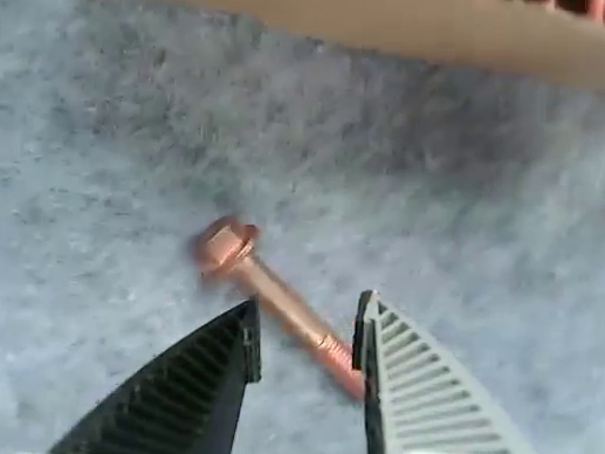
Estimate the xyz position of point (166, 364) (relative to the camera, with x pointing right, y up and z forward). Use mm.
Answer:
(-26, -27, 101)

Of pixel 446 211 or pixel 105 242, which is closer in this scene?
pixel 105 242

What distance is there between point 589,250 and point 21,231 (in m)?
0.168

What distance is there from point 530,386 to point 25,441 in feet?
0.500

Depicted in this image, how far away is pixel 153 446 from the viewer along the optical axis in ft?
0.267

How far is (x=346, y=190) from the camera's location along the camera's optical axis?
0.153 m

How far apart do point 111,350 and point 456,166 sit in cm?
11.2

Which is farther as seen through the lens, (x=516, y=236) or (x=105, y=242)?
(x=516, y=236)

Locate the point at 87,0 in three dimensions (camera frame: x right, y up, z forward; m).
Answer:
(-0.054, 0.057, 0.133)

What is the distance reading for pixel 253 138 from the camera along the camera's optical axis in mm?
145

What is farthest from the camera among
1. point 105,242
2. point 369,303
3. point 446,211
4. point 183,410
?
point 446,211

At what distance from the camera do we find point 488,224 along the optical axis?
6.42 inches

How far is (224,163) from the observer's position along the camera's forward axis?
0.144 meters

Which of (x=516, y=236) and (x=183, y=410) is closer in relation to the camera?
(x=183, y=410)

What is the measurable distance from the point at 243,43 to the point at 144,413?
98 millimetres

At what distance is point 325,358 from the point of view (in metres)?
0.152

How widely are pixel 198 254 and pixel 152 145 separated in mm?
32

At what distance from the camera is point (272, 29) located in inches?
5.67

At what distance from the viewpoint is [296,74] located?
0.481 ft

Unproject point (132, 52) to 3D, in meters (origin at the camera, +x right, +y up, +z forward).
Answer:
(-0.044, 0.045, 0.136)

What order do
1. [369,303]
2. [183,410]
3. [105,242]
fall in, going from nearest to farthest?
[183,410] → [369,303] → [105,242]

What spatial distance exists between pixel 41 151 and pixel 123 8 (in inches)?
1.65

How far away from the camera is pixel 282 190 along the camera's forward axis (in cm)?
14.9
